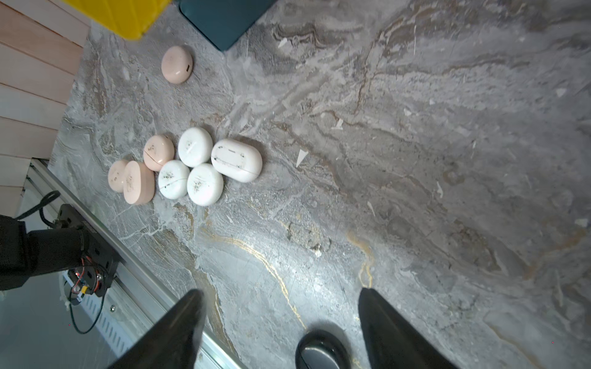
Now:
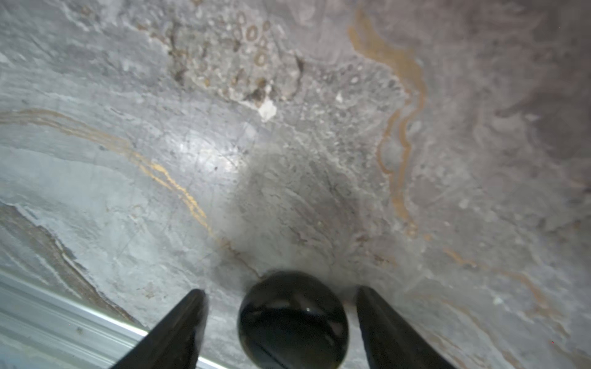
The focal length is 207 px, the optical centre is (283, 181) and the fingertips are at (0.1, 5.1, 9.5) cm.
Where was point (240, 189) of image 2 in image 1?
[304, 282]
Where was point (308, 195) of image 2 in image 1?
[333, 291]
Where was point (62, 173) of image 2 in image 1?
[233, 263]
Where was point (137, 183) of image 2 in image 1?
[262, 272]
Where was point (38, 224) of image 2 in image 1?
[212, 284]
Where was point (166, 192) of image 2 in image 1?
[273, 279]
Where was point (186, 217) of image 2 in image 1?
[279, 292]
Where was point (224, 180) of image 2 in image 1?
[298, 277]
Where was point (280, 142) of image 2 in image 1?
[322, 266]
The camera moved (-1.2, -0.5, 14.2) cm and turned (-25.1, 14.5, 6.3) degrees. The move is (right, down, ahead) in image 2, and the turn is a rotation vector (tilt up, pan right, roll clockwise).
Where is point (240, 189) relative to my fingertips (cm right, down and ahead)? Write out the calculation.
Same point in image 1: (304, 282)
Lens distortion: small
Corrected for the turn = (304, 282) rotated by (25.1, -14.5, -6.3) degrees = (256, 184)
Shift in x = 256 - 240 = 16 px
Pixels from centre = 256 - 283 = -27 px
Depth = (focal length * move right - pixels from centre * move ahead) / shift = (207 * (-1.2) - (-27) * 14.2) / 16 = (-248.4 - (-383.4)) / 16 = 135 / 16 = 8.4 cm
Right of the camera = (x - centre x) * depth / focal length = (240 - 283) * 8.4 / 207 = -1.7 cm
Down from the camera = (y - centre y) * depth / focal length = (189 - 181) * 8.4 / 207 = 0.3 cm
Offset = (right, down, depth) - fingertips = (-1.7, 0.3, 8.4) - (0.1, 5.1, 9.5) = (-1.8, -4.8, -1.1) cm
Would closing now pinch that exact spot? no
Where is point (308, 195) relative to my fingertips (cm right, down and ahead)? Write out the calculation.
Same point in image 1: (333, 291)
Lens distortion: small
Corrected for the turn = (333, 291) rotated by (25.1, -14.5, -6.3) degrees = (282, 187)
Shift in x = 282 - 308 = -26 px
Pixels from centre = 282 - 283 = -1 px
Depth = (focal length * move right - pixels from centre * move ahead) / shift = (207 * (-1.2) - (-1) * 14.2) / (-26) = (-248.4 - (-14.2)) / (-26) = -234.2 / (-26) = 9.0 cm
Right of the camera = (x - centre x) * depth / focal length = (308 - 283) * 9.0 / 207 = 1.1 cm
Down from the camera = (y - centre y) * depth / focal length = (195 - 181) * 9.0 / 207 = 0.6 cm
Offset = (right, down, depth) - fingertips = (1.1, 0.6, 9.0) - (0.1, 5.1, 9.5) = (1.0, -4.5, -0.5) cm
Would closing now pinch that exact spot? no
